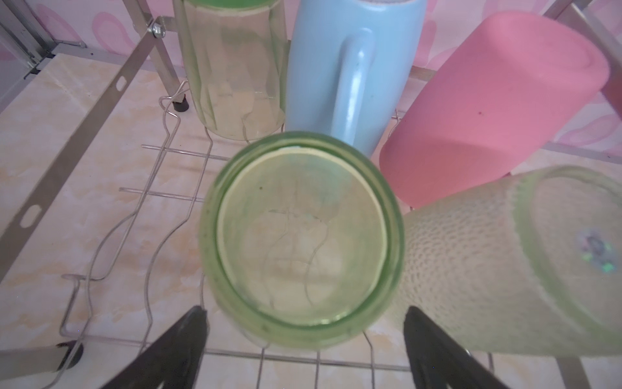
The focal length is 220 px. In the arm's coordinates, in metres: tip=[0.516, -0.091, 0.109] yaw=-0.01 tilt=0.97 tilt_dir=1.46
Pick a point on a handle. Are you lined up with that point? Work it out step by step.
Handle: pixel (359, 45)
Going straight down, the gripper lands at: (300, 320)
Error right in the picture ≈ 0.021 m
Error up in the picture ≈ 0.103 m
Picture right, in the arm's axes = (cos(yaw), sin(yaw)) = (cos(-0.01), sin(-0.01)) = (1.000, -0.010)
Picture up, in the arm's axes = (-sin(yaw), cos(yaw)) = (0.010, 1.000)
Move = error right × picture right + error up × picture up = 0.021 × (1.000, -0.010) + 0.103 × (0.010, 1.000) = (0.022, 0.103) m
Target = tip + move = (0.516, -0.091) + (0.022, 0.103) = (0.538, 0.012) m
Length of the move = √(0.022² + 0.103²) = 0.105 m
Lined up (within 0.02 m)? 0.105 ≥ 0.02, so no
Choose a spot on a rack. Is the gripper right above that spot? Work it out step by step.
Rack: pixel (48, 184)
Going straight down, the gripper lands at: (300, 320)
Error right in the picture ≈ -0.137 m
Error up in the picture ≈ 0.064 m
Picture right, in the arm's axes = (cos(yaw), sin(yaw)) = (cos(-0.01), sin(-0.01)) = (1.000, -0.010)
Picture up, in the arm's axes = (-sin(yaw), cos(yaw)) = (0.010, 1.000)
Move = error right × picture right + error up × picture up = -0.137 × (1.000, -0.010) + 0.064 × (0.010, 1.000) = (-0.136, 0.065) m
Target = tip + move = (0.516, -0.091) + (-0.136, 0.065) = (0.380, -0.026) m
Length of the move = √((-0.136)² + 0.065²) = 0.151 m
Lined up (within 0.02 m)? 0.151 ≥ 0.02, so no
